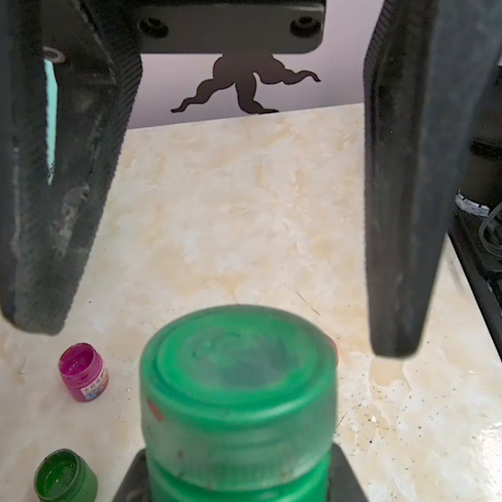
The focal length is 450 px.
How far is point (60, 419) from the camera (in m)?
0.366
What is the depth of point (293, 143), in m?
0.634
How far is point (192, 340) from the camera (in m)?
0.079
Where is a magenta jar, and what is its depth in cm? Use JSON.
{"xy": [82, 367], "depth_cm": 37.7}
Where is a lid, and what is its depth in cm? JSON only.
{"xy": [236, 367], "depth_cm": 7.2}
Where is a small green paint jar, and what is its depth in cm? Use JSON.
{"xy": [64, 475], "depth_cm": 30.8}
